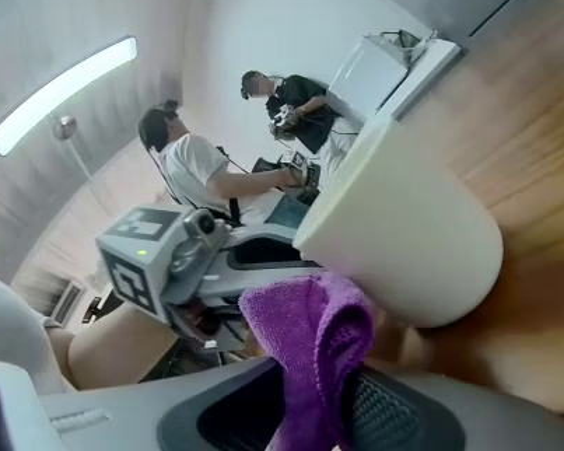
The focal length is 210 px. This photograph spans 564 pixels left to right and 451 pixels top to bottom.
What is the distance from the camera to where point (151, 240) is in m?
0.16

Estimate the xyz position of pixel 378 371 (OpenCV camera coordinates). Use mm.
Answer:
(39, 61, 69)

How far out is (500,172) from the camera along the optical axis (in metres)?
0.11

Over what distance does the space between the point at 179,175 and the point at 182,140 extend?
16.1 centimetres

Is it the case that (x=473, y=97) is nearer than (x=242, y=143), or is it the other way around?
(x=473, y=97)

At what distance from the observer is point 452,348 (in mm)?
77

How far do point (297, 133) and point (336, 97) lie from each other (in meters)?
0.47

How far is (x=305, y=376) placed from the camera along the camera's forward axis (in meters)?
0.08

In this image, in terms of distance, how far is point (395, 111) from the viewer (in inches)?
21.34

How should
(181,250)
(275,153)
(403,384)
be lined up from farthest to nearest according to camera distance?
(275,153)
(181,250)
(403,384)

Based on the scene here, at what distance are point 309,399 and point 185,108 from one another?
11.272 ft

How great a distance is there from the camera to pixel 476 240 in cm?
7.2

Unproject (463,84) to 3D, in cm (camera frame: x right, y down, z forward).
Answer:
(28.4, -24.8, 24.4)

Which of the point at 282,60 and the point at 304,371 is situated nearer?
the point at 304,371

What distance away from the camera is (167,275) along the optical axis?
0.16m

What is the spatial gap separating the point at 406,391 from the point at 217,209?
3.253 ft

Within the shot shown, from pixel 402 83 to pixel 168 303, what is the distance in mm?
1137

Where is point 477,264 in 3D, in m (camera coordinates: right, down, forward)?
(0.091, 0.015, 0.072)

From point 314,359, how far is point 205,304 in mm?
114

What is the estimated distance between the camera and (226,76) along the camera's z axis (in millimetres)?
2099

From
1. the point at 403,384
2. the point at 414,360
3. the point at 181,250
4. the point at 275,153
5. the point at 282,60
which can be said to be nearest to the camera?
the point at 403,384

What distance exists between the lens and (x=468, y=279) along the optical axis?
2.90 inches
